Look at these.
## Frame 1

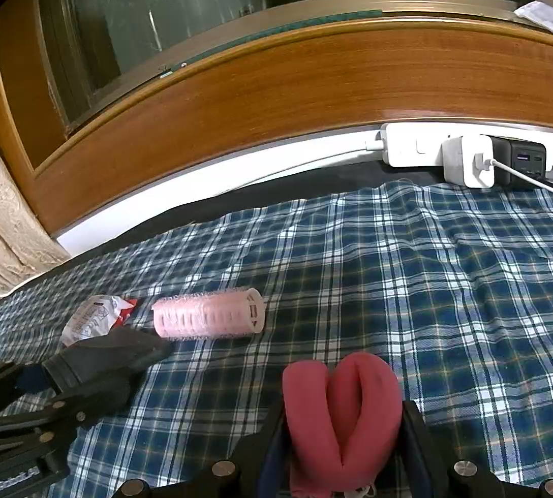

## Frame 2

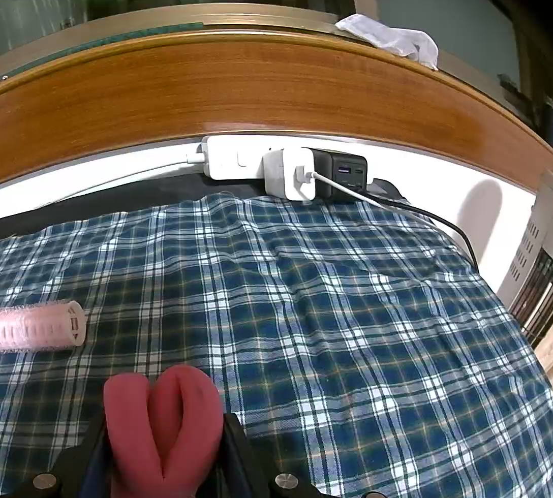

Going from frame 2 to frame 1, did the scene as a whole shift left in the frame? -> No.
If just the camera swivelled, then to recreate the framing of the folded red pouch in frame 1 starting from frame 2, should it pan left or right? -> Left.
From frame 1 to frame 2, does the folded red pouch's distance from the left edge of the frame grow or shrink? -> Shrink.
